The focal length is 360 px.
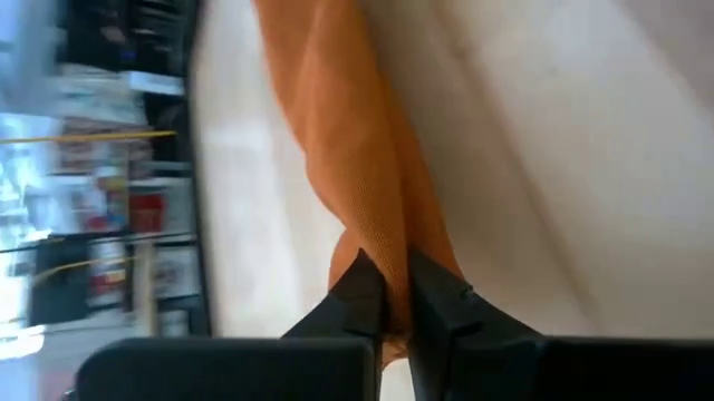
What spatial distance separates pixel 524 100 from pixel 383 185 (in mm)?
55

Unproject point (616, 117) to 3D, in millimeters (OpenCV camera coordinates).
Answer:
(67, -23, 93)

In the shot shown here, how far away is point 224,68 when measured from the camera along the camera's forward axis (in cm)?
44.3

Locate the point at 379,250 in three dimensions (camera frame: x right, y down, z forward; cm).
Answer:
(0.5, 1.2, 9.1)

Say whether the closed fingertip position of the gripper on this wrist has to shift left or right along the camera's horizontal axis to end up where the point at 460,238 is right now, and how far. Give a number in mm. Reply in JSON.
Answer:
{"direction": "right", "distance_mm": 28}

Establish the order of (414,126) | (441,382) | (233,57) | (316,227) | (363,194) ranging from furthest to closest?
1. (233,57)
2. (316,227)
3. (414,126)
4. (363,194)
5. (441,382)

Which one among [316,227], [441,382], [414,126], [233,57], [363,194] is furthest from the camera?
[233,57]

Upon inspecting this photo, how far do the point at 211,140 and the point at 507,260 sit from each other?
485mm

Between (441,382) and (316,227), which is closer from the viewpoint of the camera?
(441,382)

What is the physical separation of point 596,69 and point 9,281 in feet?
9.614

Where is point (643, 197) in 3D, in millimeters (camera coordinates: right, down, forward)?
(70, -2, 89)

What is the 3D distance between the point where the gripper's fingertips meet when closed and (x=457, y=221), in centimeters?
4.1

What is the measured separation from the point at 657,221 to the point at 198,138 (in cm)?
62.7

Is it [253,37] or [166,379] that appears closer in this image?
[166,379]

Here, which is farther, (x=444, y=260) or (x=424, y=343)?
(x=444, y=260)

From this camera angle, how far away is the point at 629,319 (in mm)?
91

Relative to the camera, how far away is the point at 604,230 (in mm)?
96

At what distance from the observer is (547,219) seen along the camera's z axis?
0.358 feet

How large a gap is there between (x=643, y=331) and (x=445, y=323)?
2.42 inches

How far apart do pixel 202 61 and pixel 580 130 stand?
0.597 m

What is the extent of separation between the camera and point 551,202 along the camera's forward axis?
0.108 m

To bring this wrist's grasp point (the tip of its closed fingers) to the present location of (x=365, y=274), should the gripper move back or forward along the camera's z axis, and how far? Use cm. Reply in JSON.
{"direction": "back", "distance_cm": 2.6}

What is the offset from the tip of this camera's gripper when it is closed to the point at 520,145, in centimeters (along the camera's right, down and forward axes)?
(4.2, -3.8, 0.7)

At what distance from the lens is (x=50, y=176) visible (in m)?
2.351

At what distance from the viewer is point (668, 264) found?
3.33 inches

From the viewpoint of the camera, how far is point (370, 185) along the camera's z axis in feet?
0.336

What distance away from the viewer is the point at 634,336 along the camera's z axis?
0.090 metres
